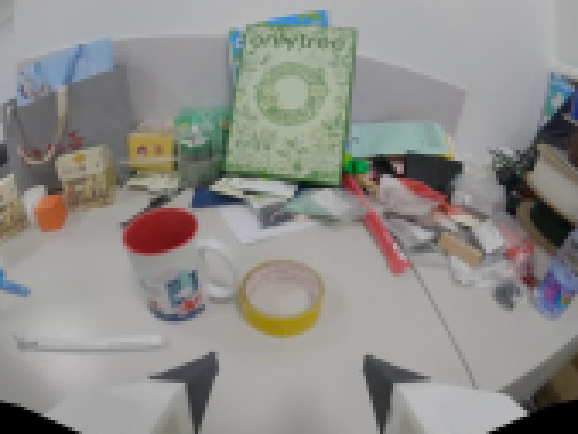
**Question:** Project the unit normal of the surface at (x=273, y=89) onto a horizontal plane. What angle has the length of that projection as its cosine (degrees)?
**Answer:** 26

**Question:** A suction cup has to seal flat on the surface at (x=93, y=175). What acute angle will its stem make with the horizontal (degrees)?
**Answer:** 1

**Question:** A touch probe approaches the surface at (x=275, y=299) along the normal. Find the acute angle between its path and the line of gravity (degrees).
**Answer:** 1

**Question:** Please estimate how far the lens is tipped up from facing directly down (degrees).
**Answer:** 57

